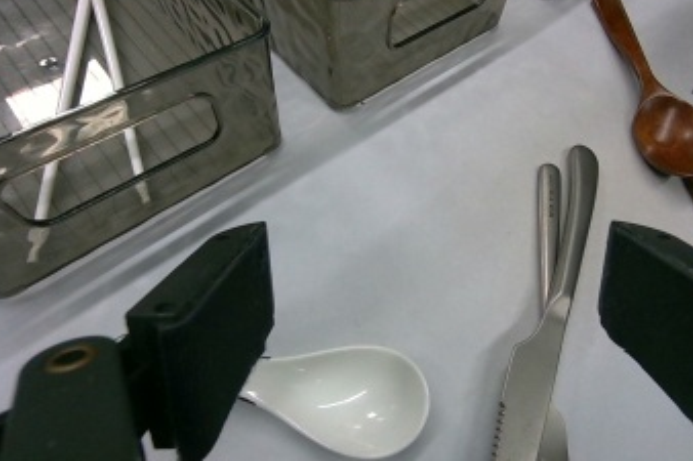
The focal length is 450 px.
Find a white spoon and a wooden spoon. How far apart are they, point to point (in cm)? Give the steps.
White spoon: pixel (345, 394), depth ≈ 18.8 cm
Wooden spoon: pixel (675, 134), depth ≈ 26.2 cm
Gap in the image plane ≈ 22.4 cm
Depth gap = 26.2 − 18.8 = 7.4 cm
Straight-line distance = √(gap in the image plane² + depth gap²) = √(22.4² + 7.4²) = 23.6 cm
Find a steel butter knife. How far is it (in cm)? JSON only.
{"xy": [530, 380], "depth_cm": 18.6}
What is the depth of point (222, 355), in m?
0.07
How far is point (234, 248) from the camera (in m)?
0.09
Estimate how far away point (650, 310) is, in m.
0.08
